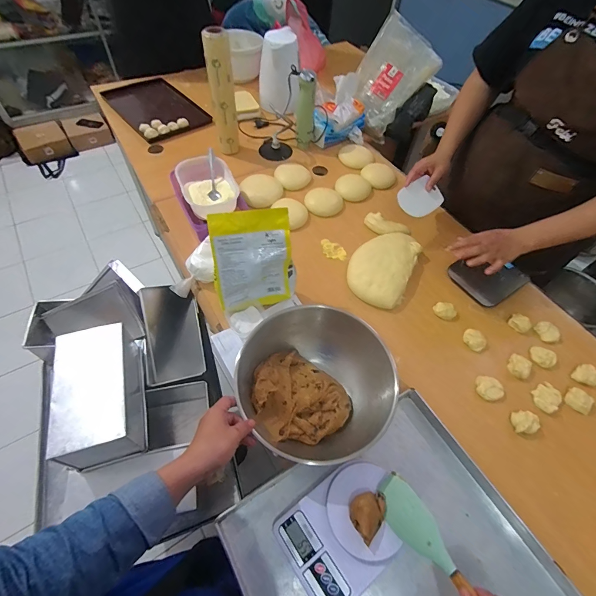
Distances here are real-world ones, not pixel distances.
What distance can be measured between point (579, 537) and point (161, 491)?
0.656 meters

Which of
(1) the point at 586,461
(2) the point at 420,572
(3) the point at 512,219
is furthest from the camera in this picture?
(3) the point at 512,219

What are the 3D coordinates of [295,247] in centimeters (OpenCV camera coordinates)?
(-0.6, -12.8, 82.4)

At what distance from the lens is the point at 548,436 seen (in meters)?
0.598

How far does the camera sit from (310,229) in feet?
2.872

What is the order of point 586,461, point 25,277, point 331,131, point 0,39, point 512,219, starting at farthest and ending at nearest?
point 0,39 → point 25,277 → point 331,131 → point 512,219 → point 586,461

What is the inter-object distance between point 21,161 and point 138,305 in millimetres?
2131

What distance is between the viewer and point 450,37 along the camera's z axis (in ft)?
6.092

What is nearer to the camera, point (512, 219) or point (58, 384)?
point (58, 384)

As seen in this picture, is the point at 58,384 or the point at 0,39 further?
the point at 0,39

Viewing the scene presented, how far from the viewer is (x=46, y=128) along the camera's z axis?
213.6cm

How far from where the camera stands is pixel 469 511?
0.529 meters

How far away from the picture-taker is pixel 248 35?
4.473ft

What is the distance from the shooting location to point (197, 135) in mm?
1070

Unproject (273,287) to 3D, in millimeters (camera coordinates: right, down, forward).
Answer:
(-53, -23, 722)

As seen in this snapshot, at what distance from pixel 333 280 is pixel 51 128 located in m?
2.468

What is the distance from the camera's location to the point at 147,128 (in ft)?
3.463

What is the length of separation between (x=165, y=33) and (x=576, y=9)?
1.503 metres

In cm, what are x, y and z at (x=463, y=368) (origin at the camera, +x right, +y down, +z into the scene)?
(34.1, 14.5, 67.1)

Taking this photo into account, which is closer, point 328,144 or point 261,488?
point 261,488

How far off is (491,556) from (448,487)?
0.100 m

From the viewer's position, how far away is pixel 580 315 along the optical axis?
57.70 inches

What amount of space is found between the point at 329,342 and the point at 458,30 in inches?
84.49
